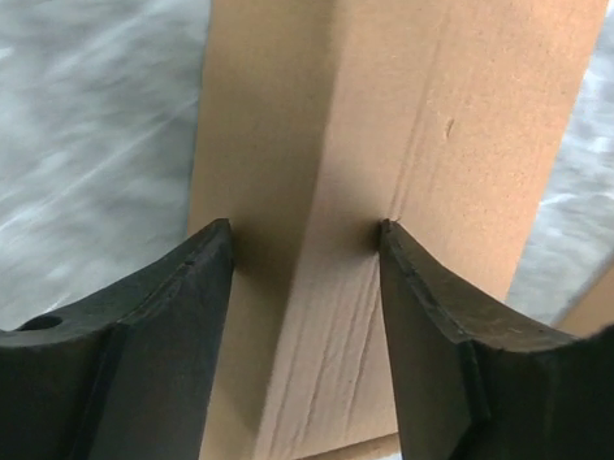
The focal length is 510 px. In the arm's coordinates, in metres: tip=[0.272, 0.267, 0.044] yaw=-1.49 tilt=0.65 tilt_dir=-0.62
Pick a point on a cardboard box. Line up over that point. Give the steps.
Cardboard box: at (406, 22)
Going straight down, the gripper lands at: (303, 233)
Gap right in the image ≈ 0.020 m
Gap up in the image ≈ 0.060 m
Image right, in the arm's axes = (cos(yaw), sin(yaw)) = (cos(-1.49), sin(-1.49)) = (0.081, -0.997)
Image up, in the arm's axes = (-sin(yaw), cos(yaw)) = (0.997, 0.081)
Move = gap right · image right + gap up · image up = 0.020 · (0.081, -0.997) + 0.060 · (0.997, 0.081) = (0.061, -0.015) m
New position = tip + move = (0.272, 0.267) + (0.061, -0.015) = (0.333, 0.252) m
Length of the move = √(0.061² + (-0.015)²) = 0.063 m
Already lined up (within 0.02 m)? 0.063 ≥ 0.02, so no
